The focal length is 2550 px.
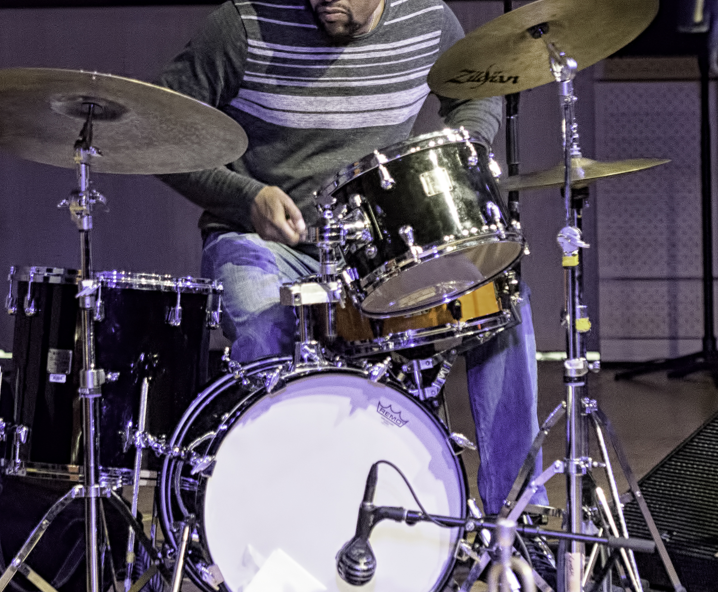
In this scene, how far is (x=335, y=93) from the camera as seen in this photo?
20.9ft

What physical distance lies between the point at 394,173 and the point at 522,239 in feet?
1.20

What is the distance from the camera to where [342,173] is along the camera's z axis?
16.9 feet

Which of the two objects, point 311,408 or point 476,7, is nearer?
point 311,408

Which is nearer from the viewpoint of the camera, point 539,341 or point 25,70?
point 25,70

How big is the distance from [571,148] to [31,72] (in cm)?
120

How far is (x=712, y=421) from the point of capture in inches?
263

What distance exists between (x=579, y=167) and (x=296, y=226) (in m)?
0.61

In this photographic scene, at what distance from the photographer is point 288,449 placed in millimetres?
4987

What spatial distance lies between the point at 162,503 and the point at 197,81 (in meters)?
1.39

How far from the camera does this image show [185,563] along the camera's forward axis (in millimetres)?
4996

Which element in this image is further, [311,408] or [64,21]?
[64,21]

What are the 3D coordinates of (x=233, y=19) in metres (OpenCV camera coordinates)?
(-0.31, -0.69, 6.34)

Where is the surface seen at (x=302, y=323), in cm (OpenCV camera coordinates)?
(-11, 6, 517)

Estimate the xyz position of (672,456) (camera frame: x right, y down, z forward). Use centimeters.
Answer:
(81, 42, 663)

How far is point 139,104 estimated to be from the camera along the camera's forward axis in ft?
16.0

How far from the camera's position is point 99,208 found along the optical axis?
18.4ft

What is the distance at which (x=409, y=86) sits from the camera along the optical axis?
256 inches

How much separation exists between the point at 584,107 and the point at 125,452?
7.85 metres

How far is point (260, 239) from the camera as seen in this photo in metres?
6.01

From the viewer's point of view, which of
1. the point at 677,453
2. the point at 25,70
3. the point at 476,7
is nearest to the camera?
the point at 25,70

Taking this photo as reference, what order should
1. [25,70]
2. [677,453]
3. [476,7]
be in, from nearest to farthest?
1. [25,70]
2. [677,453]
3. [476,7]

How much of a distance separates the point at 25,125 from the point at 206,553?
972 mm
